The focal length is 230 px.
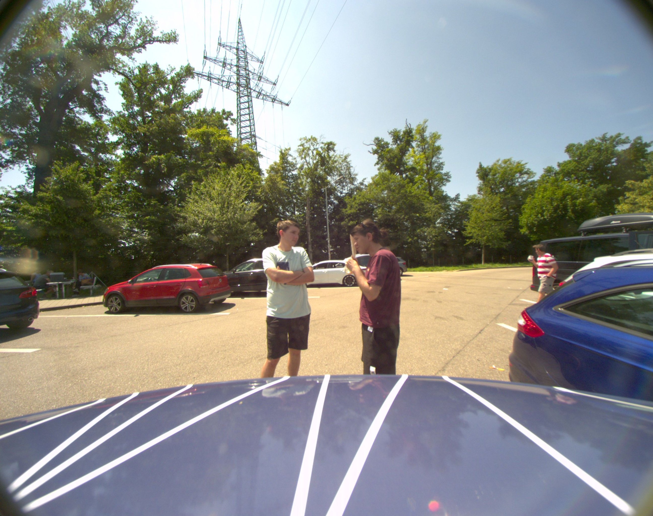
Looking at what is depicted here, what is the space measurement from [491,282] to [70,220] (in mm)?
22605

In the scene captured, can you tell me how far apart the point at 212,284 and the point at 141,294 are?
6.73 feet

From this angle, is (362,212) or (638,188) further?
(362,212)

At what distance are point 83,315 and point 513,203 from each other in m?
47.4

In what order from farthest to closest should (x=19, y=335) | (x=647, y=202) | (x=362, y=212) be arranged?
(x=362, y=212)
(x=647, y=202)
(x=19, y=335)

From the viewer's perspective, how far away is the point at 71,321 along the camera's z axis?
6857mm

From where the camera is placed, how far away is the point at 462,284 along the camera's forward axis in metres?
12.4

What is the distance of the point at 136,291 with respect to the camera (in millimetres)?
7008

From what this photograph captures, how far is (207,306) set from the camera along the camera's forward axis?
22.5ft

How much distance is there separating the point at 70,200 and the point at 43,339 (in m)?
10.6

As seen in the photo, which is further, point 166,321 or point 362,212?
point 362,212

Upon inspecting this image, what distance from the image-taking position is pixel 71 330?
598 centimetres

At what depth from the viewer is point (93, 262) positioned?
18340 mm

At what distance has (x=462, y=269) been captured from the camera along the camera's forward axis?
21.8 meters

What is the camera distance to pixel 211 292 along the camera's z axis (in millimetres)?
7146

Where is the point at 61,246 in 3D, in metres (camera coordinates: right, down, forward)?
(-13.41, -0.72, 11.56)

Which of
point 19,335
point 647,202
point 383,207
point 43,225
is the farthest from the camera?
point 383,207

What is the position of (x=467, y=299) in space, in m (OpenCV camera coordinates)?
(5.08, 1.40, 8.30)

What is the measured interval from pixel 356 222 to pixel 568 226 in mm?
21716

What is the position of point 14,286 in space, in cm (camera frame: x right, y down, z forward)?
(-738, 61, 541)

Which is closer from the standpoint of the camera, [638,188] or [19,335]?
[19,335]

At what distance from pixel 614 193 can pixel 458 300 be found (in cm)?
6566

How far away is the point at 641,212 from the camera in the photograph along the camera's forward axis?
14.9m
